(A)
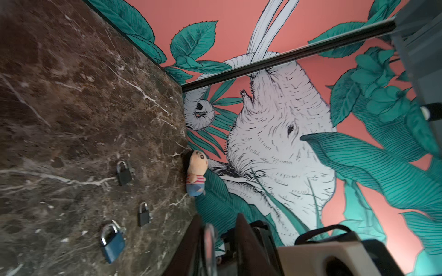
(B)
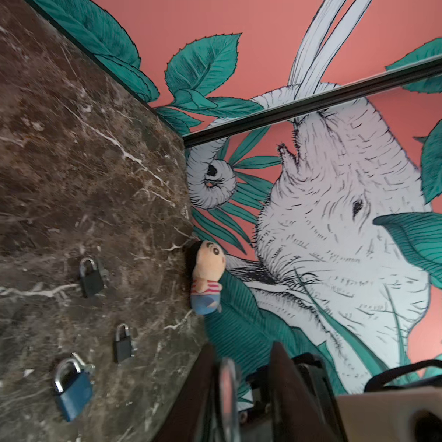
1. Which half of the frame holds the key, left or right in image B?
left
